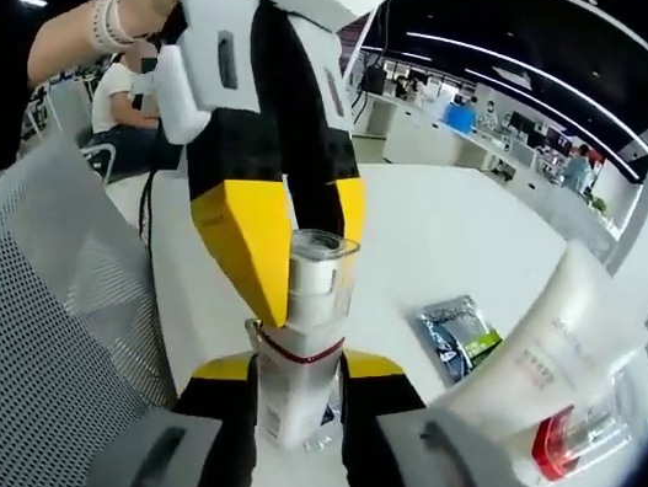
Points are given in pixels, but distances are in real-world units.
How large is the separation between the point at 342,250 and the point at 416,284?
0.825 ft

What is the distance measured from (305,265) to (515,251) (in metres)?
0.568

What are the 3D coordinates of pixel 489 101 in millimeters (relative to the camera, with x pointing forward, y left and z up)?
(3648, -3245, 2645)

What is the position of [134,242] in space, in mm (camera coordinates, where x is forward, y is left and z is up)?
(240, 216, 0)

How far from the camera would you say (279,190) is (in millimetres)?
73

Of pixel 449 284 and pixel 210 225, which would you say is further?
pixel 449 284

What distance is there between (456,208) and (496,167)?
4.083 metres

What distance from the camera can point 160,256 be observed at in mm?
248

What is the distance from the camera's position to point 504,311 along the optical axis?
0.300 meters

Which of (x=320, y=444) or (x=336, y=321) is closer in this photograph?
(x=336, y=321)

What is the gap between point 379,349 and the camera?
0.225 meters

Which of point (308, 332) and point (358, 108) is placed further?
point (358, 108)

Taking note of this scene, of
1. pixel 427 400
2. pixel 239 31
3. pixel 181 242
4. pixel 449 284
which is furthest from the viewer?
pixel 449 284

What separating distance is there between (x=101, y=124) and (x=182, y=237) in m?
1.329

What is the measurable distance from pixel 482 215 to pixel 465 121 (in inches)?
91.53

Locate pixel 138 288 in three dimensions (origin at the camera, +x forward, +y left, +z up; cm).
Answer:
(21.2, 18.8, -4.7)

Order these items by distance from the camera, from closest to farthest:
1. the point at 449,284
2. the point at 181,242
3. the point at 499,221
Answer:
the point at 181,242, the point at 449,284, the point at 499,221

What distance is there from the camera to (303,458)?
0.136m

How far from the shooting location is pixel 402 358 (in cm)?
22.2

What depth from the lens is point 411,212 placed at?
46.2cm

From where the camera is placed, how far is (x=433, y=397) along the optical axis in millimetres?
192

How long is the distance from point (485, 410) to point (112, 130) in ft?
5.121

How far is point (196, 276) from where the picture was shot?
0.797ft
